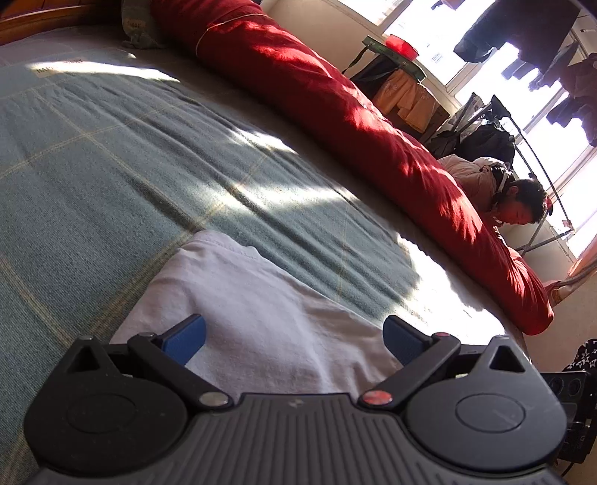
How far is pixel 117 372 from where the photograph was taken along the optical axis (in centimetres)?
6.3

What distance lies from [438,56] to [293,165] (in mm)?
2200

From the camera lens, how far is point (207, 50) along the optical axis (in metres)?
0.470

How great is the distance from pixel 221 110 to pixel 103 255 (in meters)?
0.350

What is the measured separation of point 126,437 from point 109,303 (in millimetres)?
131

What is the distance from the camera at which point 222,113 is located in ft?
1.324

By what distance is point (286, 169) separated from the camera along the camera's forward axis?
0.404m

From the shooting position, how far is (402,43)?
3.829 ft

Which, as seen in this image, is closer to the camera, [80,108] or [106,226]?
[106,226]

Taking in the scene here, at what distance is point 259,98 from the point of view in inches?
20.60

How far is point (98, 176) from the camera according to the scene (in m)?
0.192

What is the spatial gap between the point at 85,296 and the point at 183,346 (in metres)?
0.093

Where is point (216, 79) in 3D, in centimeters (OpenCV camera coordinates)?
(-16.8, -37.0, 49.6)

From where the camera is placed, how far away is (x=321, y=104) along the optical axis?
1.670 feet

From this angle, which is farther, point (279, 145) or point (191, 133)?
point (279, 145)

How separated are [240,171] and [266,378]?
0.253 meters

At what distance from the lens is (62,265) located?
0.440ft

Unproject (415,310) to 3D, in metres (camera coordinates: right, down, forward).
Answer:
(0.178, 0.085, 0.380)

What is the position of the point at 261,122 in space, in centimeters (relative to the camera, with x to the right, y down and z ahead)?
(-6.2, -23.8, 46.8)

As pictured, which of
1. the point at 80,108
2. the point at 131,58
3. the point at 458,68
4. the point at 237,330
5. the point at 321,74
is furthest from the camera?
the point at 458,68

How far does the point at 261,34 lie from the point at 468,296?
78.9 centimetres

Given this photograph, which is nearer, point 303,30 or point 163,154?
point 163,154

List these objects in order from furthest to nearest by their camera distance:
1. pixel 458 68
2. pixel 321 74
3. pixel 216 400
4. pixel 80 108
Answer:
pixel 458 68, pixel 321 74, pixel 80 108, pixel 216 400
